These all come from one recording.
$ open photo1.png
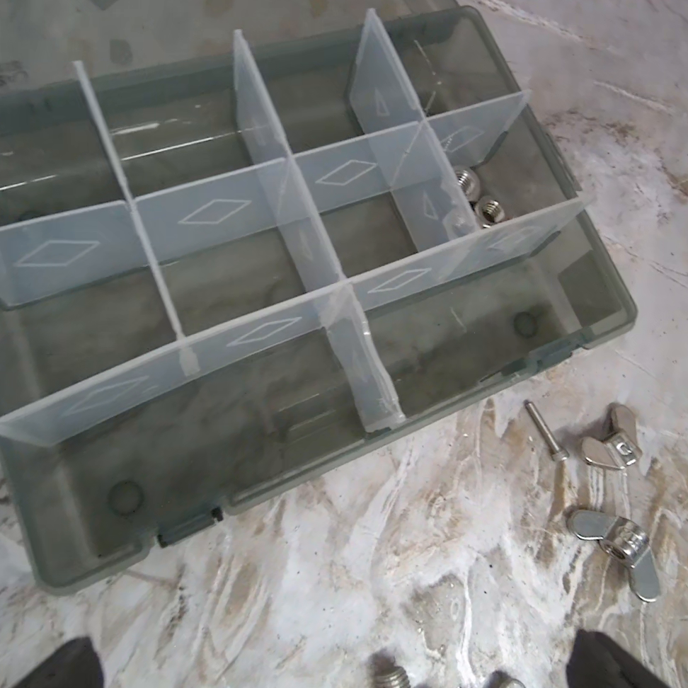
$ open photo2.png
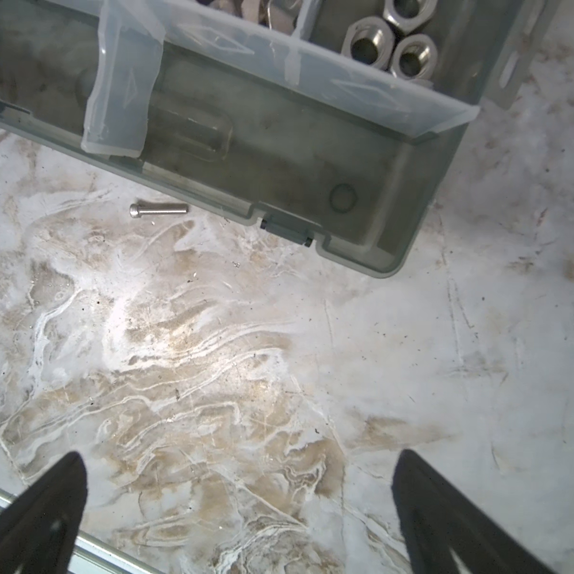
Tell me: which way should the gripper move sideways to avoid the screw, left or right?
right
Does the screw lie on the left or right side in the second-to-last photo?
right
